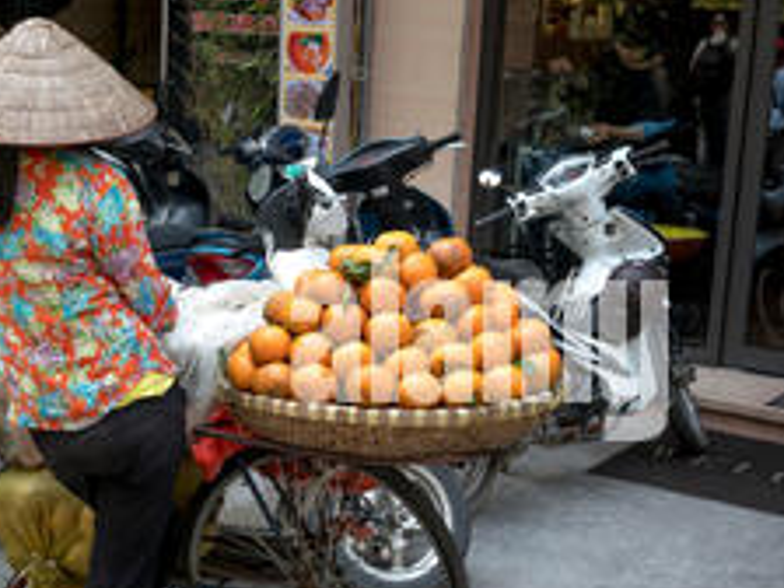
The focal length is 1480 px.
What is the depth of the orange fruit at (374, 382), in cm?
338.4
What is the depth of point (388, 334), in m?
3.596
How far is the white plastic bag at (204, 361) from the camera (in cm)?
360.4
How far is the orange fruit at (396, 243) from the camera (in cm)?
398.7
